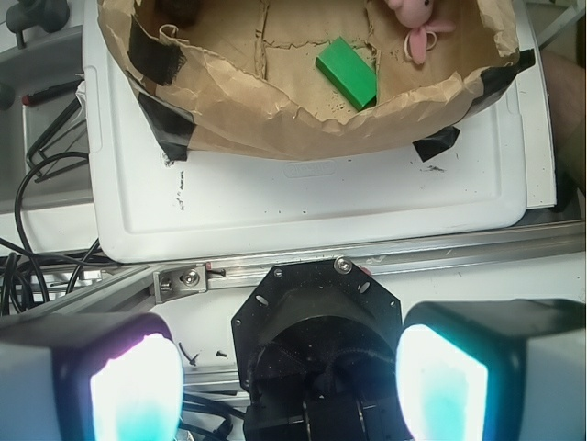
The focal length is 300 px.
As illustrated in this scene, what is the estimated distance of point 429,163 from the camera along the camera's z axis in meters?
0.268

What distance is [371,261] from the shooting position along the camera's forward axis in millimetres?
271

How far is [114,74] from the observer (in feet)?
0.894

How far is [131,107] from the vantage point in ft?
0.886

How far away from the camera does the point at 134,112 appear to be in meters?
0.270

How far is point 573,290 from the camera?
0.893ft

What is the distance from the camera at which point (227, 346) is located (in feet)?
0.939

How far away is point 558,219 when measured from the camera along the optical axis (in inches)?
10.49

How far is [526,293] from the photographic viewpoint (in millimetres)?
273
